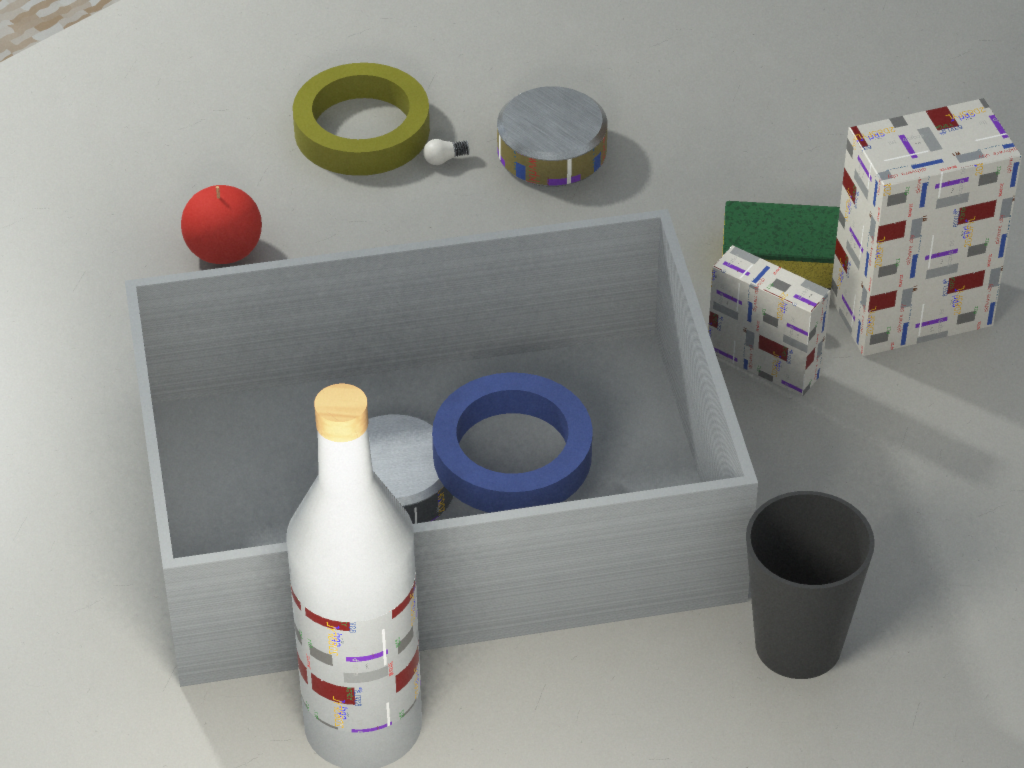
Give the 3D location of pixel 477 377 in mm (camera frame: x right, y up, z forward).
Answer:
(-25, 5, 2035)

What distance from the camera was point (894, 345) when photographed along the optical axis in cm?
205.3

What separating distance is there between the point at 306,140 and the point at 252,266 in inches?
10.38

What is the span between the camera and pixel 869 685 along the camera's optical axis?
1.847m

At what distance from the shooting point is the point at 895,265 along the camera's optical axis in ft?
6.534

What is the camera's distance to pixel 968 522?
1.943 meters

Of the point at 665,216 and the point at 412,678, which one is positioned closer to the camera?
the point at 412,678

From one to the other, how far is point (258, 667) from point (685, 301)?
0.380 metres

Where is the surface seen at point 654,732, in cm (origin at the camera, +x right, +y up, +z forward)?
(9.1, -22.4, 182.2)

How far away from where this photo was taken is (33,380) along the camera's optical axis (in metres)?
2.039

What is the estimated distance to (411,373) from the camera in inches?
80.23

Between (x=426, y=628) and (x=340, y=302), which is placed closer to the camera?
(x=426, y=628)

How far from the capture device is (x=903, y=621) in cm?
188.4

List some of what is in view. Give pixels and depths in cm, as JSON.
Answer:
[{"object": "box", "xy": [768, 320], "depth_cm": 199.4}]

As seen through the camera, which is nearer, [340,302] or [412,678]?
[412,678]

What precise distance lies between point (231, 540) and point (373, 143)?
39.1 cm

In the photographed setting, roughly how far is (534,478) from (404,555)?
227mm

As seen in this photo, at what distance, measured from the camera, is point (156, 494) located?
180.4cm
